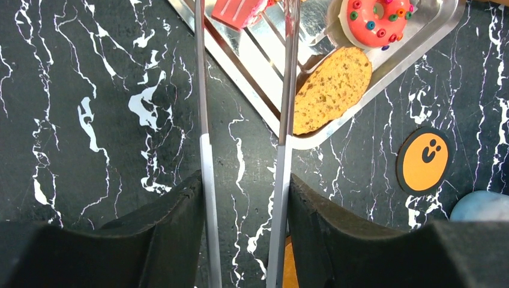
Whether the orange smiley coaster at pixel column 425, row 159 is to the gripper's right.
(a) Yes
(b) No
(a)
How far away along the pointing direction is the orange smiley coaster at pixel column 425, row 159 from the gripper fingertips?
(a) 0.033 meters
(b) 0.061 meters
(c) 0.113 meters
(c)
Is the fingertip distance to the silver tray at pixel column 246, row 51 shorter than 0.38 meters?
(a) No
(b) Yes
(b)
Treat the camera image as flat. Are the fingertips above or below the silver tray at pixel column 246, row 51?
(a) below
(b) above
(a)
